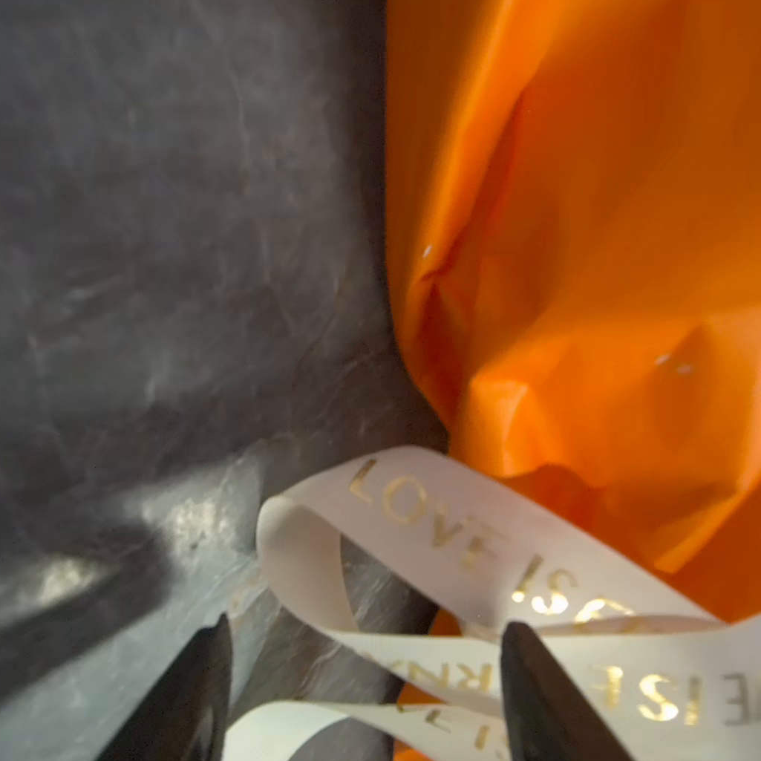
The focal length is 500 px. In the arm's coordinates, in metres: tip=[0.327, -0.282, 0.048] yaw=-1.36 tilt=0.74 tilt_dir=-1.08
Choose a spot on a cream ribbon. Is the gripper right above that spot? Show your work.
Cream ribbon: at (704, 701)
Where the gripper would land: (257, 572)
Offset right in the picture ≈ 0.057 m
Offset up in the picture ≈ -0.014 m
Picture right, in the arm's axes = (cos(yaw), sin(yaw)) = (cos(-1.36), sin(-1.36)) = (0.209, -0.978)
Picture up, in the arm's axes = (-sin(yaw), cos(yaw)) = (0.978, 0.209)
Move = offset right · picture right + offset up · picture up = 0.057 · (0.209, -0.978) + (-0.014) · (0.978, 0.209) = (-0.002, -0.059) m
Goal = tip + move = (0.327, -0.282) + (-0.002, -0.059) = (0.325, -0.341) m
Distance to move = √((-0.002)² + (-0.059)²) = 0.059 m
Lined up (within 0.02 m)? 0.059 ≥ 0.02, so no
